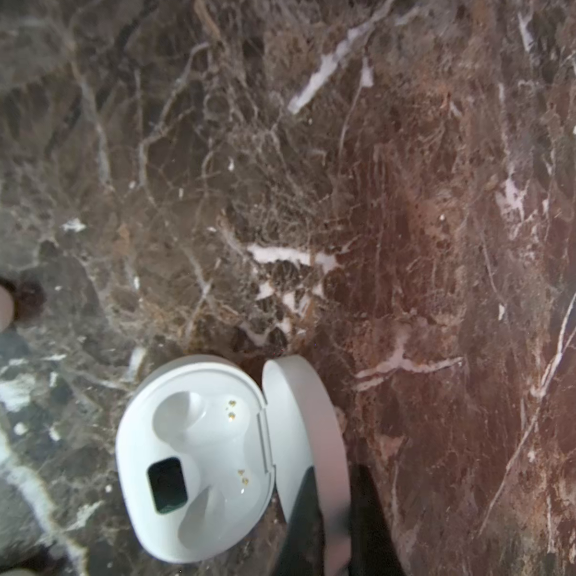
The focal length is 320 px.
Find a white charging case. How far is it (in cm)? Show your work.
Position in the image: (245, 442)
Edges: (233, 545), (234, 364)
Size in the image = √((234 − 233)² + (545 − 364)²) = 181 px
True size ≈ 5.5 cm
Depth = focal length × true size ÷ size in the image = 320 × 5.5 ÷ 181 = 9.7 cm
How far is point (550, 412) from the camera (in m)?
0.229
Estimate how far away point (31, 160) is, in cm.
9.4
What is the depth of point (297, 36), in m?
0.128
